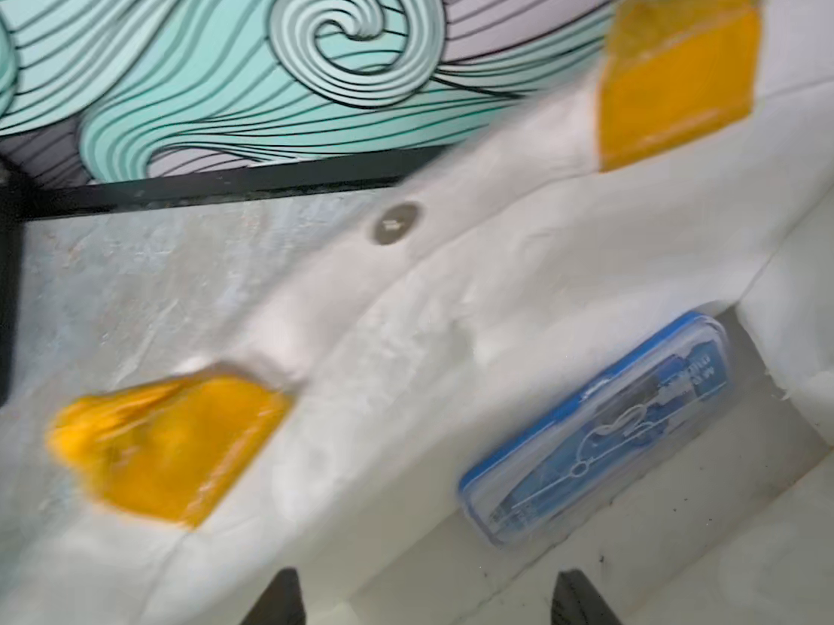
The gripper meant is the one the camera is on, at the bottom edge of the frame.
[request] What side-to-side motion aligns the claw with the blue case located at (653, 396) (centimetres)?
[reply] Right by 11.8 cm
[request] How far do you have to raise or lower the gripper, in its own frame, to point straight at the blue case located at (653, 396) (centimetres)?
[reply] Down by 6.1 cm
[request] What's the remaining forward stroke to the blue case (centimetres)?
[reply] Approximately 14.8 cm
